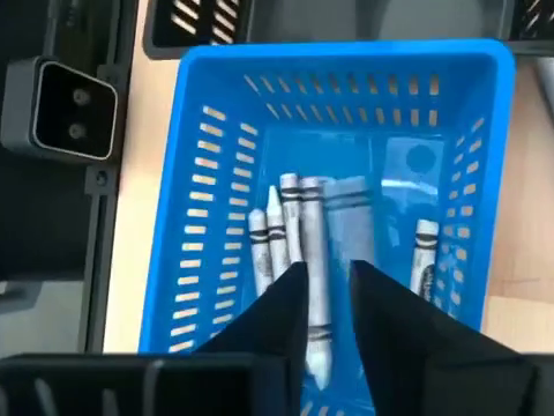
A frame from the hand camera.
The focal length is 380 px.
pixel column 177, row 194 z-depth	14.4 centimetres
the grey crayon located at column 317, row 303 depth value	16.4 centimetres
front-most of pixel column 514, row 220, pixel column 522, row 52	pixel column 522, row 52
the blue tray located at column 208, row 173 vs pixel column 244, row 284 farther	pixel column 244, row 284
